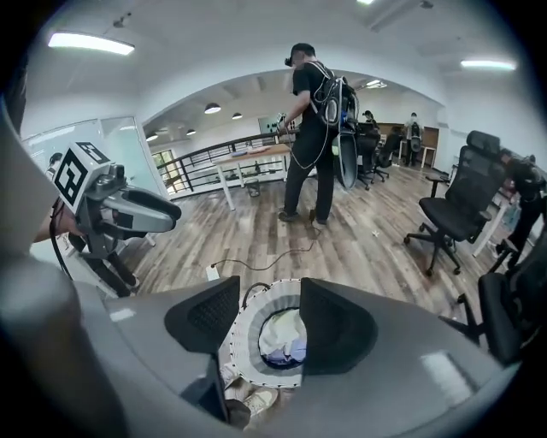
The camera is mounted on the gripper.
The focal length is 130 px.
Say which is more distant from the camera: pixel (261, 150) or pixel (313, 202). Pixel (313, 202).
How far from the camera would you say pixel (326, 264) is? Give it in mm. 940 mm.
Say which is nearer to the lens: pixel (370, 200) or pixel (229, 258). Pixel (229, 258).
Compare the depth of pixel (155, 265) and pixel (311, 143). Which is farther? Pixel (155, 265).
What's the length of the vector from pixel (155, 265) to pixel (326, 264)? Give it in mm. 1808 mm.
